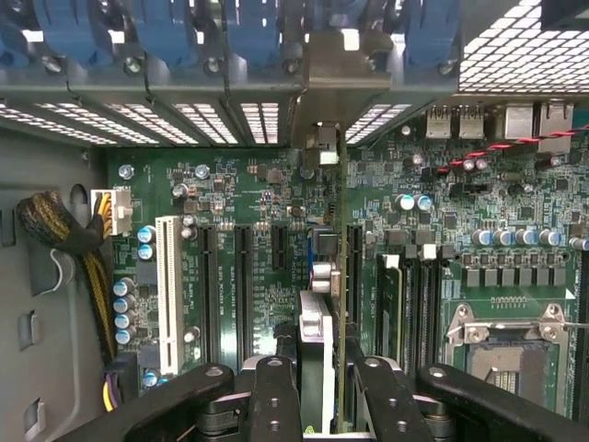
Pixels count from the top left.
[request] Range to point 128,381?
[reply] 19.5 cm
[request] Find the distance between point 76,401 and the camera.
[reply] 18.1 cm
[request] Would you say point 99,141 or point 238,333 is farther from the camera?
[reply] Point 238,333
[request] How far back from the lens is point 454,151?
[reply] 20.8 cm
[request] How far does the camera sit from point 235,226?
[reply] 19.9 cm
[request] How far is point 363,365 from me, looking through this camera?
[reply] 10.9 cm
